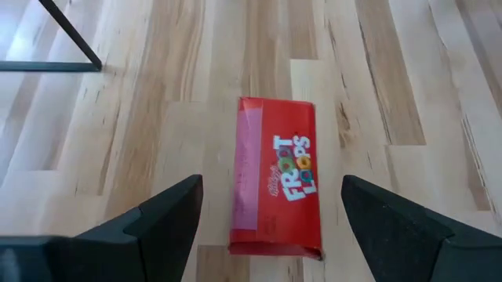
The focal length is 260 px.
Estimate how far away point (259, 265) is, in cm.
20.9
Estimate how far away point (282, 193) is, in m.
0.104
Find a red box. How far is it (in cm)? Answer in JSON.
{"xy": [276, 218], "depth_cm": 10.0}
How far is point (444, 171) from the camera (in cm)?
24.3
